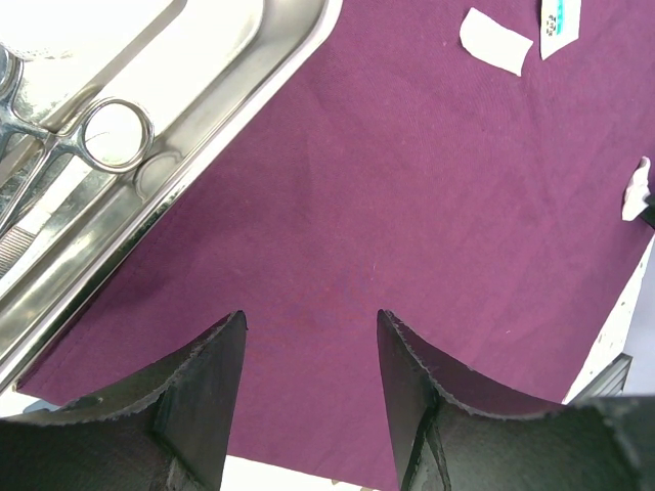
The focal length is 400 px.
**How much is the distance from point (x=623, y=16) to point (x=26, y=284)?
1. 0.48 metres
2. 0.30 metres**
1

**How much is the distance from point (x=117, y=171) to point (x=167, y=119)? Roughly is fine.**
0.03 metres

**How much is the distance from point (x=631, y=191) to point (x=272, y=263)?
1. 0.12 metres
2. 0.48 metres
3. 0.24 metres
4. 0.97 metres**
2

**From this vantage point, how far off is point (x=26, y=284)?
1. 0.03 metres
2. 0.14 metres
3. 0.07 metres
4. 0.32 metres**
2

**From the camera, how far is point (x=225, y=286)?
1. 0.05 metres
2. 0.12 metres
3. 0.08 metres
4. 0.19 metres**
4

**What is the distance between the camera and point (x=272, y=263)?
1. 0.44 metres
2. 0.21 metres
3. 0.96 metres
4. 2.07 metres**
2

